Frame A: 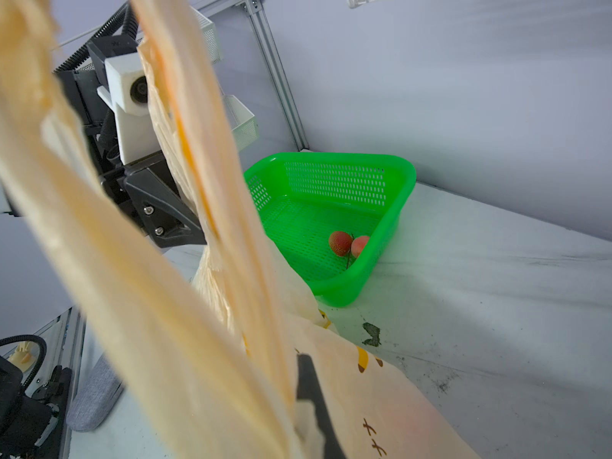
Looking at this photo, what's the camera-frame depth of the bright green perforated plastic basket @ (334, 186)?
20.7 in
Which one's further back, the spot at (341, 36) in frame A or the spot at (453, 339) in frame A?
The spot at (341, 36) in frame A
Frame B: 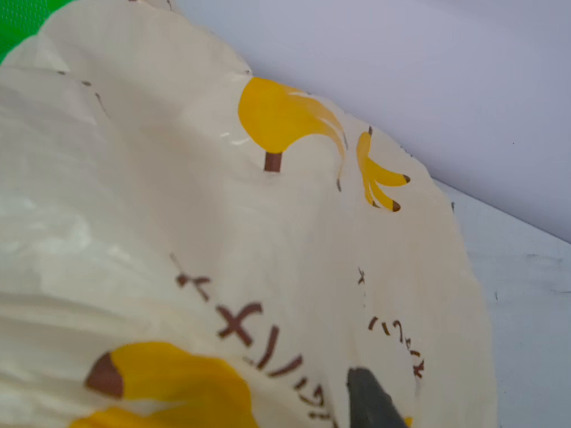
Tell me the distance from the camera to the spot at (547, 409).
16.1 in
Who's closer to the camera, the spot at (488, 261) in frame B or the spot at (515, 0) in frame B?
The spot at (515, 0) in frame B
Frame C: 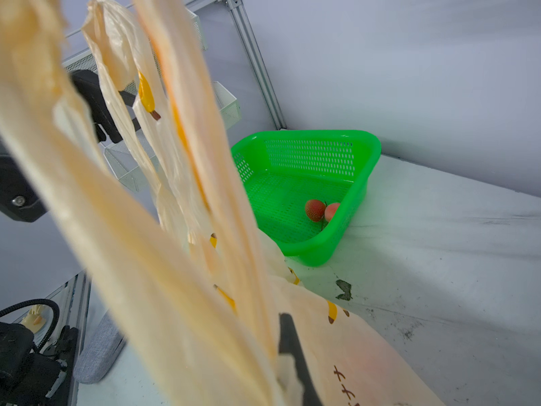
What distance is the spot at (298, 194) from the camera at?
20.1 in
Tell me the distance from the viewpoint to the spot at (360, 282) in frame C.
13.0 in
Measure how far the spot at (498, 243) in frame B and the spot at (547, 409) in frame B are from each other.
6.7 in
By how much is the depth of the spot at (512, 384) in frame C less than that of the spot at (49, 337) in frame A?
14.6 in
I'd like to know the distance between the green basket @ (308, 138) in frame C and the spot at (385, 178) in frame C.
6.8 in
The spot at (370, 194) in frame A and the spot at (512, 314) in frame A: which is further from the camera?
The spot at (370, 194) in frame A
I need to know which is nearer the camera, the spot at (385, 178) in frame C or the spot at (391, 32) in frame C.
The spot at (391, 32) in frame C
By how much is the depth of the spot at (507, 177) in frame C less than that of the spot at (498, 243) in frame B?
6.1 in
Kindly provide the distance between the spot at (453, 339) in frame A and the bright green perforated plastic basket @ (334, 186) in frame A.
12.4 in
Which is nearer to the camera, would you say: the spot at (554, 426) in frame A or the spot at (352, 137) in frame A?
The spot at (554, 426) in frame A
